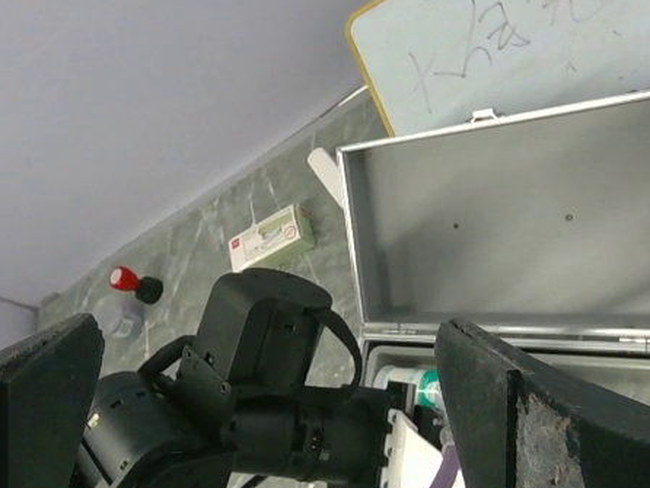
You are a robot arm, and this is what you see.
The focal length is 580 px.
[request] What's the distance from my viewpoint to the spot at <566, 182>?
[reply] Roughly 43.6 cm
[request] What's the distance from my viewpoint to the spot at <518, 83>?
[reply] Roughly 58.7 cm
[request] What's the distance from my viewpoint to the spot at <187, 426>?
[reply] Roughly 30.8 cm
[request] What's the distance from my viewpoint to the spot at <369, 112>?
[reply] Roughly 76.5 cm
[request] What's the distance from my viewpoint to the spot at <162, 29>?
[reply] Roughly 66.2 cm
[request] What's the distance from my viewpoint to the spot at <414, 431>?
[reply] Roughly 32.9 cm
